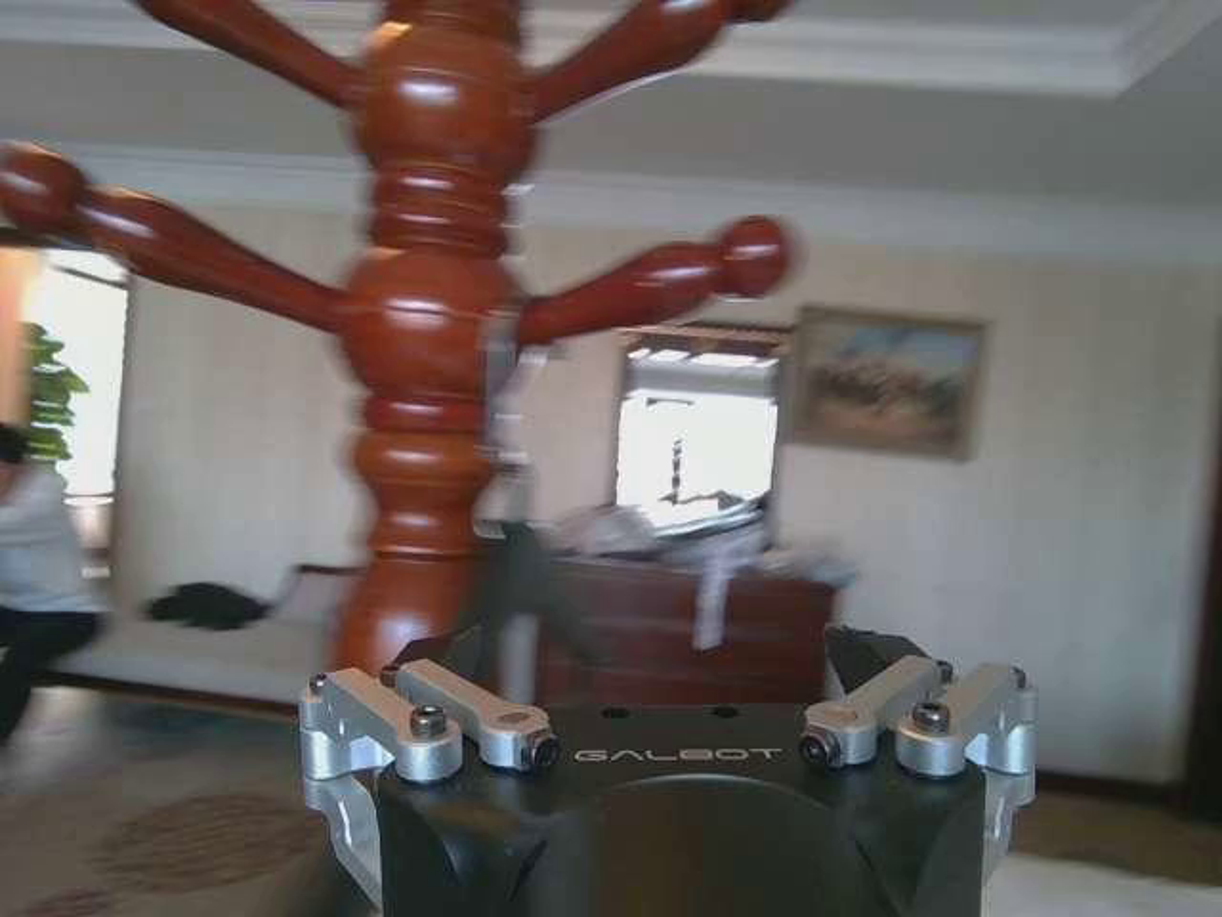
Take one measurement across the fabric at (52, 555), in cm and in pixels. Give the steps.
True size ≈ 52.3 cm
Opposite edges: (52, 470), (52, 612)
Size in pixels = 612 - 470 = 142 px
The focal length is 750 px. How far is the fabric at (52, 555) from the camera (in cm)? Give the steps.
Distance from the camera = focal length * true size / size in pixels = 750 * 52.3 / 142 = 276.2 cm
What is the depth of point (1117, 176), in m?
2.865
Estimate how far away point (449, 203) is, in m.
0.314
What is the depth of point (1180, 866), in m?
2.688
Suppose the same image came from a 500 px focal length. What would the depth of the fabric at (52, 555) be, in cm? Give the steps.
Distance from the camera = focal length * true size / size in pixels = 500 * 52.3 / 142 = 184.2 cm
